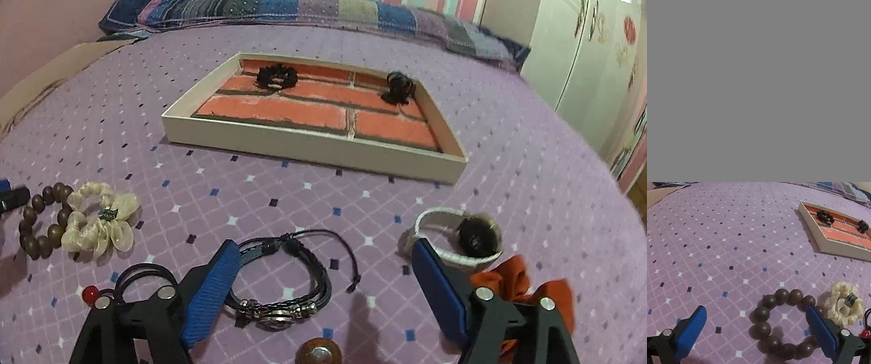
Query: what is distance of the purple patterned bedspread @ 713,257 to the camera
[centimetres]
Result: 21.9cm
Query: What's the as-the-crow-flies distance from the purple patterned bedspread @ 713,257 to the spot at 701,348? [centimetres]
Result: 15.3cm
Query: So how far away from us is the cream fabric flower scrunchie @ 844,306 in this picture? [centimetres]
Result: 16.2cm
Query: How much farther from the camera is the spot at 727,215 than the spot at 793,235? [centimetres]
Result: 4.7cm
